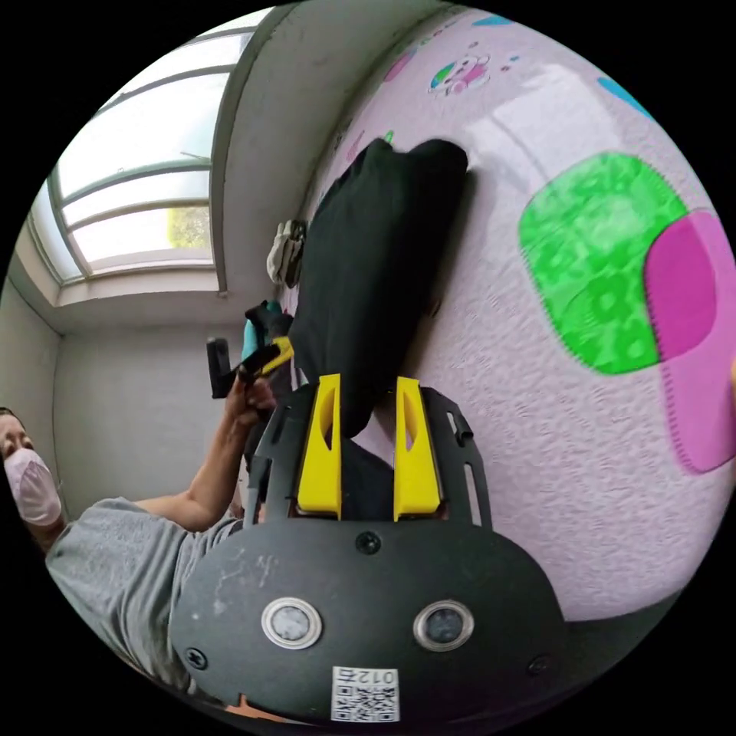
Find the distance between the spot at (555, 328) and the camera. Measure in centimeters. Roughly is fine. The distance between the camera and the spot at (555, 328) comes out to 11cm.
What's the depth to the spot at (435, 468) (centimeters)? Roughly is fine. In this image, the depth of the spot at (435, 468) is roughly 7cm.
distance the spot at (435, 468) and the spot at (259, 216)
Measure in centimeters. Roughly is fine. distance from the spot at (435, 468) to the spot at (259, 216) is roughly 141cm
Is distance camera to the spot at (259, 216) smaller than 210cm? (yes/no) Yes.
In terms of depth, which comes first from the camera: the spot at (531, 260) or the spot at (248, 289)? In the comparison between the spot at (531, 260) and the spot at (248, 289), the closer to the camera is the spot at (531, 260).
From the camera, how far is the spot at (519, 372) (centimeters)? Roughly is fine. The scene depth at the spot at (519, 372) is 13cm.
